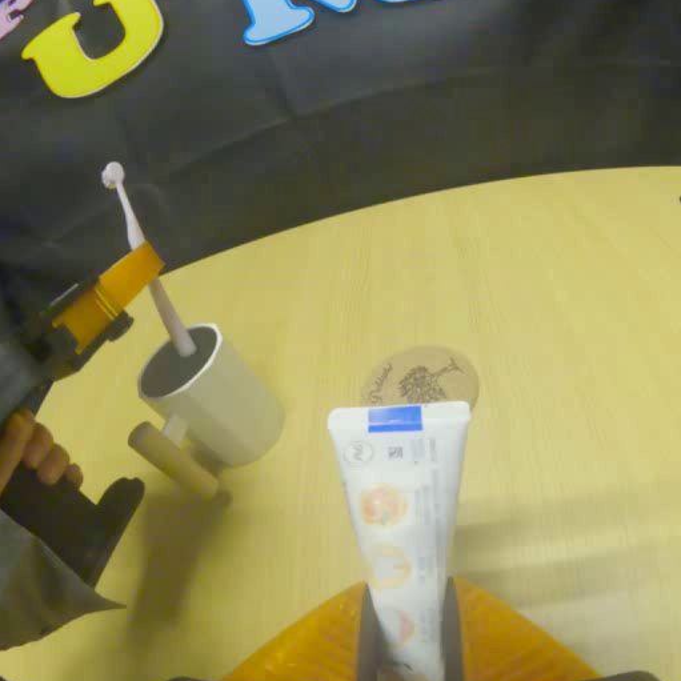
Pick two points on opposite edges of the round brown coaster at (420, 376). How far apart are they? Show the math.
True size ≈ 8.6 cm
Edge pixels: (370, 376), (477, 375)
Apparent size = √((477 - 370)² + (376 - 375)²) = 107 px
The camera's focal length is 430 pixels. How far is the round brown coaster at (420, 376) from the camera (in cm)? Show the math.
Depth = focal length · true size / apparent size = 430 · 8.6 / 107 = 34.6 cm
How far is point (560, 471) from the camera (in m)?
0.25
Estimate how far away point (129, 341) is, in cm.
52.2
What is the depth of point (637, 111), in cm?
43.1
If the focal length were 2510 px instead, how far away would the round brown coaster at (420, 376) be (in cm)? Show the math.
Depth = focal length · true size / apparent size = 2510 · 8.6 / 107 = 201.7 cm
